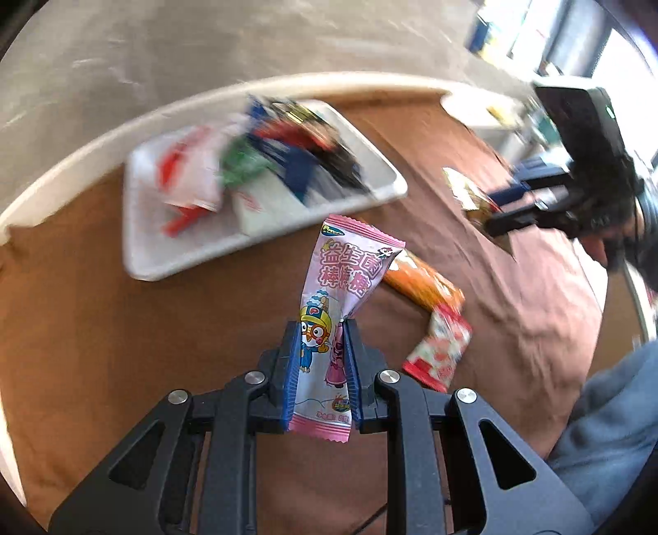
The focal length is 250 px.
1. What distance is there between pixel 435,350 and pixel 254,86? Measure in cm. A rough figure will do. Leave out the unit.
36
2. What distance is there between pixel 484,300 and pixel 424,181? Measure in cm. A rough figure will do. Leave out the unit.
16
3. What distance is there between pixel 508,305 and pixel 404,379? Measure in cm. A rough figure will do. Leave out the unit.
24
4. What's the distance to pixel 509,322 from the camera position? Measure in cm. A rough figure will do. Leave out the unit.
22
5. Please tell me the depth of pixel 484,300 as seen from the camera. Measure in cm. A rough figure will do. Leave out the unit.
22
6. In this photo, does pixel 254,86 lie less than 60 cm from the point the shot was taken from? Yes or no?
yes
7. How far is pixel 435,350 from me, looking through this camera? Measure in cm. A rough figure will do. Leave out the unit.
19
